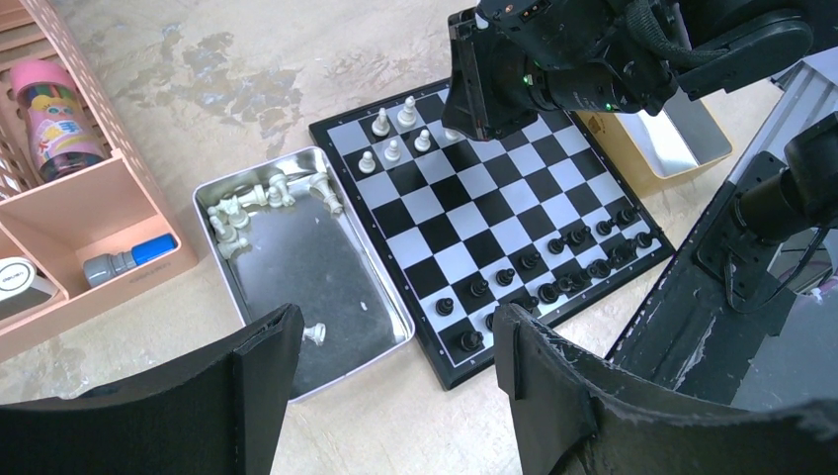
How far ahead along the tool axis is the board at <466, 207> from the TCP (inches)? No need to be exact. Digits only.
9
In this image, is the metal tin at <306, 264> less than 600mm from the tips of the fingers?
Yes
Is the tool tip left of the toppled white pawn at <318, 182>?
No
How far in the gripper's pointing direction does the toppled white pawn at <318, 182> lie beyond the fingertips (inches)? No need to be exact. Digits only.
9
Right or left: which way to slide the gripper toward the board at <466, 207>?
right
